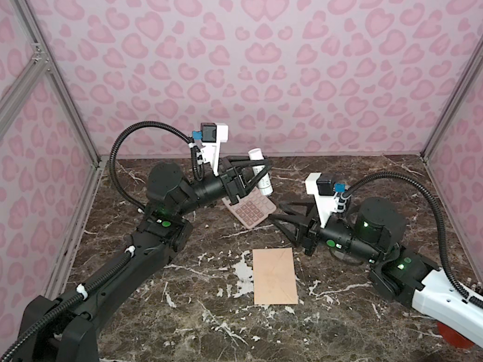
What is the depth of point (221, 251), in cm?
99.0
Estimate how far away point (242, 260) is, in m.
0.97
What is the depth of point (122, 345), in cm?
83.6
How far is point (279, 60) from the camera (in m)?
1.00
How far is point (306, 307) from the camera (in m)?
0.89
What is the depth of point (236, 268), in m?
0.96
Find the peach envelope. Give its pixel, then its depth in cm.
(275, 282), 92.9 cm
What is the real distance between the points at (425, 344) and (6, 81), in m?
1.18
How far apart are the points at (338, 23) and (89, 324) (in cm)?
89.6
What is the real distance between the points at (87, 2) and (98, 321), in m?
0.79
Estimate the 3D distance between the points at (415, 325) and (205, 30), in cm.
92.9
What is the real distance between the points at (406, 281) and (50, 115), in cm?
101.1
